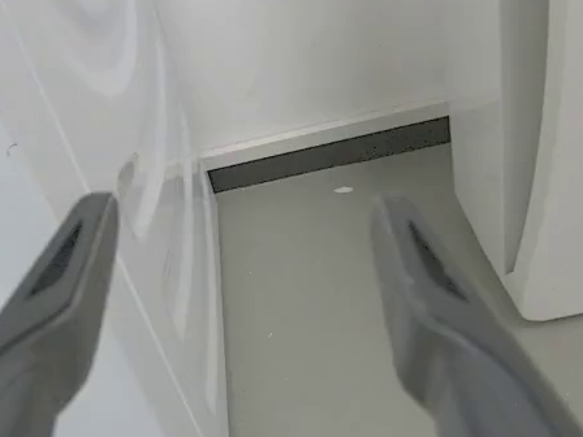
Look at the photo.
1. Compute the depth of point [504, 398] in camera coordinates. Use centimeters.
8.0cm.
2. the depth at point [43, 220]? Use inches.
11.3in.
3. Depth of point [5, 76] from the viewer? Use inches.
10.5in.
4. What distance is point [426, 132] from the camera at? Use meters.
0.892m.
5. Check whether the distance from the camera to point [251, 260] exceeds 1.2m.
Nope.
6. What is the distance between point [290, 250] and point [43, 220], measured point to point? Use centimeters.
54.2cm.
